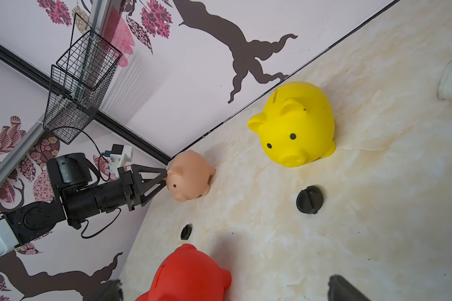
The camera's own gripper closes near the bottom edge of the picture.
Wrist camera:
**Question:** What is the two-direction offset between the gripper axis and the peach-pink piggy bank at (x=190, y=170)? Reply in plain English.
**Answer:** To center the peach-pink piggy bank at (x=190, y=170) on the tool axis, the gripper moves 8.4 centimetres to the left and 14.2 centimetres down.

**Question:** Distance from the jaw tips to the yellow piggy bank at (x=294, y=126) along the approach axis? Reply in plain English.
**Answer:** For the fingertips to be even with the yellow piggy bank at (x=294, y=126), the arm must advance 19.8 centimetres.

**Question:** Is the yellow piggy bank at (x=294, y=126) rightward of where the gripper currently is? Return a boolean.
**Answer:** True

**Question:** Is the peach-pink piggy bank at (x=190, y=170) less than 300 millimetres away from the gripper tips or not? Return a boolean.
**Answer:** False

